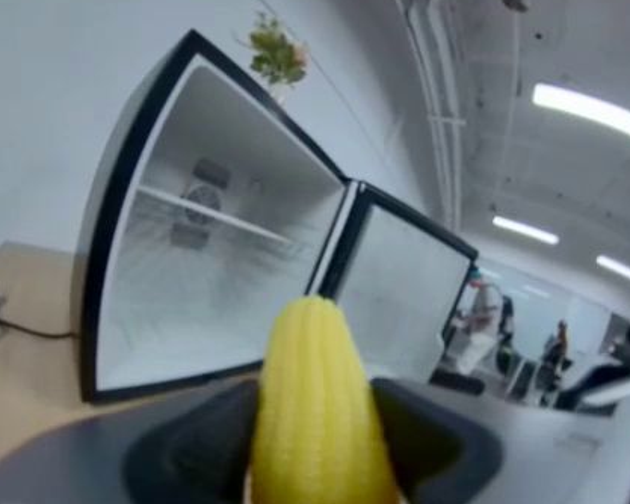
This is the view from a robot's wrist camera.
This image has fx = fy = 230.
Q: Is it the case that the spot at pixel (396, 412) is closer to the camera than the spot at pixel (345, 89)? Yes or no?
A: Yes
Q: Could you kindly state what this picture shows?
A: The picture shows a yellow ear of corn held by a gripper before an open, empty compact refrigerator in an indoor room.
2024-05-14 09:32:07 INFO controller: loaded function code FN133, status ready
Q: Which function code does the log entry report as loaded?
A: FN133
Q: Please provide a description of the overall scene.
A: A gripper holds a yellow ear of corn in front of a small, open refrigerator with a dark exterior and a pale interior. A plant stands on top of the refrigerator, which rests on a wooden surface beside a pale wall. In the background, people are visible in a bright room with ceiling lights.
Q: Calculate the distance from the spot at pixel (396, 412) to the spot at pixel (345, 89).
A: 154.0 centimetres
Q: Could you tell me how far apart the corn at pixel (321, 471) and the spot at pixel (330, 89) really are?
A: 144.0 centimetres
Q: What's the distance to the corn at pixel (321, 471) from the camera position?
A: 5.6 centimetres
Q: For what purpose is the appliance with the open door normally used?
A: Keeping food and drinks cold
